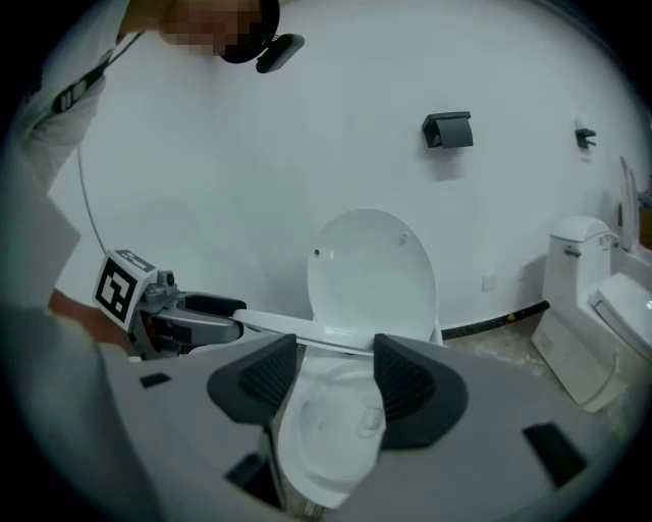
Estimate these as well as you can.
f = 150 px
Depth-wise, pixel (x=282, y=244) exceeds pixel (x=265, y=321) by 69.0 cm.
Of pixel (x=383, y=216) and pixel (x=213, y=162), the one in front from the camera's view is pixel (x=383, y=216).
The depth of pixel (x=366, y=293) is 42.1 cm.
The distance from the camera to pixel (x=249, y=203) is 79.2 cm.
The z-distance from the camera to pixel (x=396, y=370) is 7.3 cm.
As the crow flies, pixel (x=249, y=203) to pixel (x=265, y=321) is 86.1 cm.
